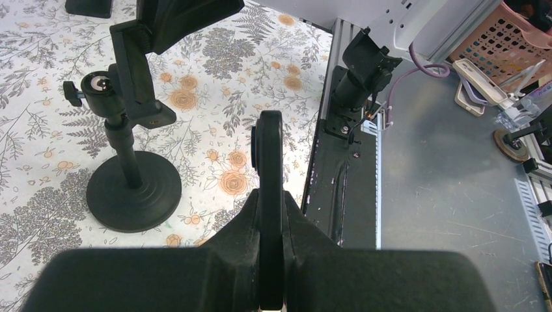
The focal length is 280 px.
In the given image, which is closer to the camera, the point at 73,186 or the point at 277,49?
the point at 73,186

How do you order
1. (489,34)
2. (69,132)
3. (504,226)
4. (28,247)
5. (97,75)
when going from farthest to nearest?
(489,34)
(504,226)
(69,132)
(28,247)
(97,75)

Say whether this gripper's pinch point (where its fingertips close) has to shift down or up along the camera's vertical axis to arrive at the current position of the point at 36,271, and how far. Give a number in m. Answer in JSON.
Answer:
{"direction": "down", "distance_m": 0.102}

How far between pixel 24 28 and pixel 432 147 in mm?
776

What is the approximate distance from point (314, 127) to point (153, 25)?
361 millimetres

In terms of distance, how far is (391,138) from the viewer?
566mm

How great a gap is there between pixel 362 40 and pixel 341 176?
0.744 feet

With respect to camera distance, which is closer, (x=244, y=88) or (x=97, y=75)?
(x=97, y=75)

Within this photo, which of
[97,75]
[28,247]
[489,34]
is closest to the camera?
[97,75]

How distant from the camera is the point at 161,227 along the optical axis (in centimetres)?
35.7

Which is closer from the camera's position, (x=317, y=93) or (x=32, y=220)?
(x=32, y=220)

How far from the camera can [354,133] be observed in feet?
1.75

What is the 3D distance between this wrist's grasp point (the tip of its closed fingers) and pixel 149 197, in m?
0.26

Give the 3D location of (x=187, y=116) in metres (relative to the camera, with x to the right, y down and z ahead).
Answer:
(-0.147, -0.070, 0.456)

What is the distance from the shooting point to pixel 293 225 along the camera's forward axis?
93 mm

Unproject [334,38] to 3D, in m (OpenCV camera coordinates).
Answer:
(0.144, -0.303, 0.700)

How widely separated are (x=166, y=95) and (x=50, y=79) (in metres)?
0.17

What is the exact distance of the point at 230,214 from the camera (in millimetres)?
392

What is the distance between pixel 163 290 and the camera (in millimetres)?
31

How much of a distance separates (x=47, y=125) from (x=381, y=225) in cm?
51.4

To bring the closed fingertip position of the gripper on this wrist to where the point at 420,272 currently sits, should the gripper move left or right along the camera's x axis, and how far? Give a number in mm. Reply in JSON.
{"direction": "right", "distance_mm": 19}

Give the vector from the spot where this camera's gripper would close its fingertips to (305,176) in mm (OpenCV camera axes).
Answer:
(49, 10, 313)

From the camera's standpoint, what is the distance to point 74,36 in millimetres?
472

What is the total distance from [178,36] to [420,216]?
18.33 inches

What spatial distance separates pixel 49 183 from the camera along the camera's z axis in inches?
13.55

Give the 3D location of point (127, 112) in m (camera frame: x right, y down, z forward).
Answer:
(-0.103, -0.032, 0.191)

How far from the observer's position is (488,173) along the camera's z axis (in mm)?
601
